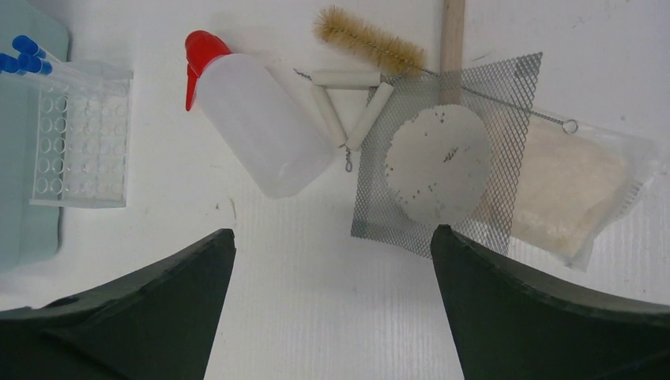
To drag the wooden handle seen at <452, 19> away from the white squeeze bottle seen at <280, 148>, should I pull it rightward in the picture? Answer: yes
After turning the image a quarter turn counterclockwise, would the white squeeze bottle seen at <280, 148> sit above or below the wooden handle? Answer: below
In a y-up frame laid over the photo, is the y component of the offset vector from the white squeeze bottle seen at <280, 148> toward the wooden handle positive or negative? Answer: positive
